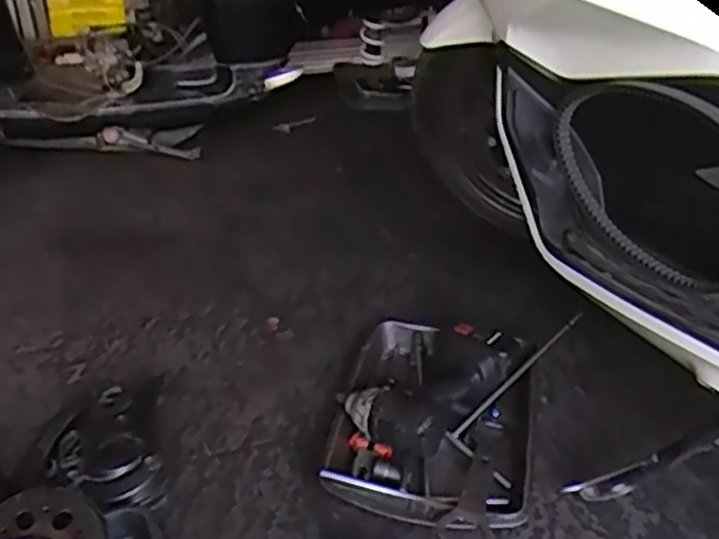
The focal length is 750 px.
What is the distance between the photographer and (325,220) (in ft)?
4.732

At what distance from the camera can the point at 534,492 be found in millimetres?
884

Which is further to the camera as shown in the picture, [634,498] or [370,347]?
[370,347]

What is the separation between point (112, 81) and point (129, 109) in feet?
0.230

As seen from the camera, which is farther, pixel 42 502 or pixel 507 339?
pixel 507 339

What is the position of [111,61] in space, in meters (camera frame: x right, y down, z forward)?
(-0.512, -0.428, 1.551)

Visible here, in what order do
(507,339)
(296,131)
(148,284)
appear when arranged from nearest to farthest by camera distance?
(507,339)
(148,284)
(296,131)

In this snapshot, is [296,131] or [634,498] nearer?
[634,498]

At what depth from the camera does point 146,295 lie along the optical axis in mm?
1227

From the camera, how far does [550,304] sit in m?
1.201

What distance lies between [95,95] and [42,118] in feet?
0.444

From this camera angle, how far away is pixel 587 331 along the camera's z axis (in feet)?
3.853

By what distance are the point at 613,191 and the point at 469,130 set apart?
366mm

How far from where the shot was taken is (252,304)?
1190 millimetres

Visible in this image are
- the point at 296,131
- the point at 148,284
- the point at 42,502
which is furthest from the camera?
the point at 296,131

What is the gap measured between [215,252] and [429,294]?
0.374m

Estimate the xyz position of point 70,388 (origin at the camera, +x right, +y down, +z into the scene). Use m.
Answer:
(-0.398, 0.164, 1.038)

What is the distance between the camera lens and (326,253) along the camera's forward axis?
1.363m

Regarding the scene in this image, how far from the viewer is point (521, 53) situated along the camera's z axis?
3.105ft

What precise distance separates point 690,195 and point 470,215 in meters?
0.518

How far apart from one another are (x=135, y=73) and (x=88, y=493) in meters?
0.973

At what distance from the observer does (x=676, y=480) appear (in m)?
0.914

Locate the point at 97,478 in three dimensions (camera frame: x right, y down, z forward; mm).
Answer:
(-298, 239, 857)
